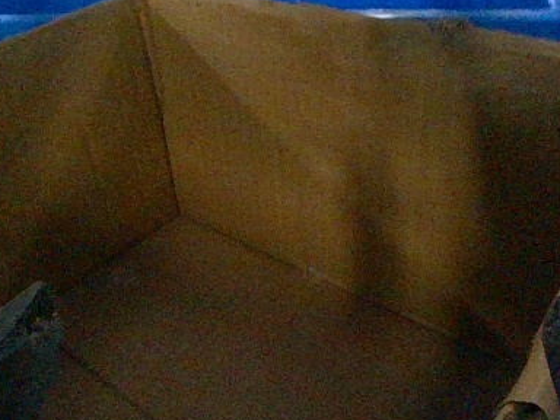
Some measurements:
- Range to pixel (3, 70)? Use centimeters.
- 32.3cm.
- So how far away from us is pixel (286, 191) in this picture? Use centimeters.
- 40.4cm.
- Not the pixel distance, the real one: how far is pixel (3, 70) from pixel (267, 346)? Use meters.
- 0.237m.
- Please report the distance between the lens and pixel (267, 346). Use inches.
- 15.4in.
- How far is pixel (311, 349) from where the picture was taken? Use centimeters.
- 38.7cm.
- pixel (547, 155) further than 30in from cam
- Nope.
